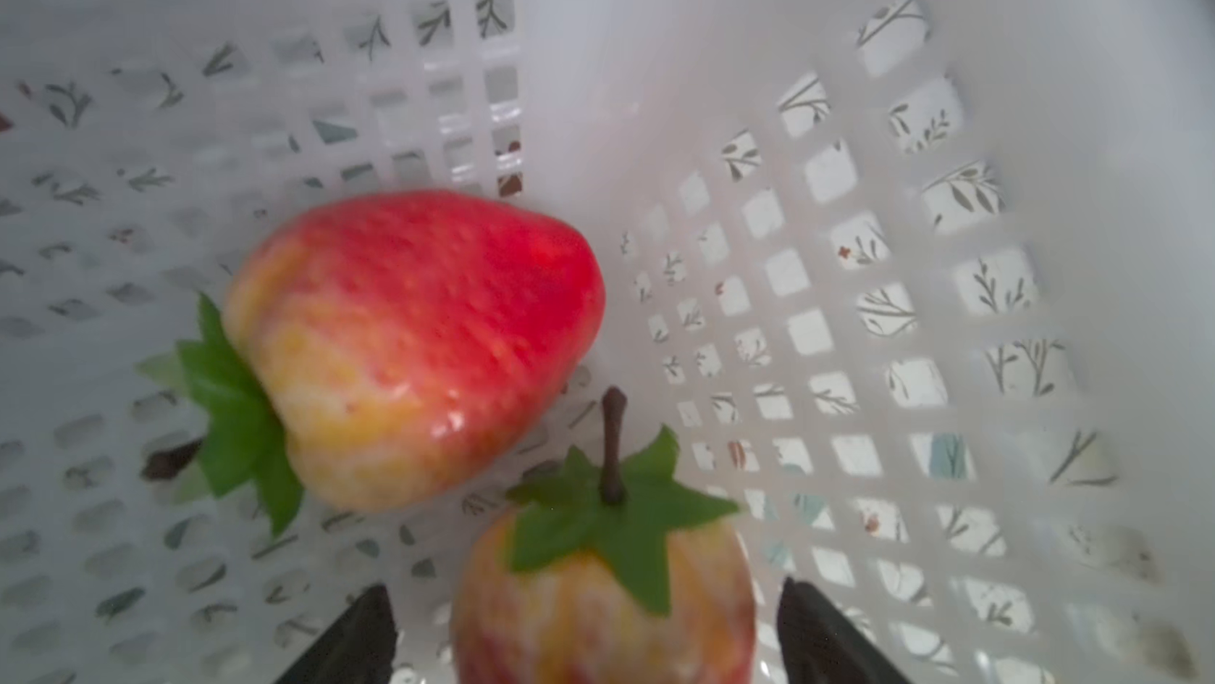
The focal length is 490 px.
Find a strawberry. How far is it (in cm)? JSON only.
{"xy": [602, 650], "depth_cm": 7.3}
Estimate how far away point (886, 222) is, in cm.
6.6
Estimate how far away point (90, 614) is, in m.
0.108
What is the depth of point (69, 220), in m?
0.083
